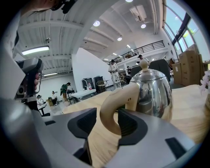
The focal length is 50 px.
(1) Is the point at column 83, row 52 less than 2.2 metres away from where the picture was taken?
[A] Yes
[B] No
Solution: B
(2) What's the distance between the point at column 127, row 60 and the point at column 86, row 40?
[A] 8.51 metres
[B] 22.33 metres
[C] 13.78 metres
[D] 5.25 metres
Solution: D
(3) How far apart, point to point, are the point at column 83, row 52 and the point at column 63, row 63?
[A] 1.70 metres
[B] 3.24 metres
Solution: A
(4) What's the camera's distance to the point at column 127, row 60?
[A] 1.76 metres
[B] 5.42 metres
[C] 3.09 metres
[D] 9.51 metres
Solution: B
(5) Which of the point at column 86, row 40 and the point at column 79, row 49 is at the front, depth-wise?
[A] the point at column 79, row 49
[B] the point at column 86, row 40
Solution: A
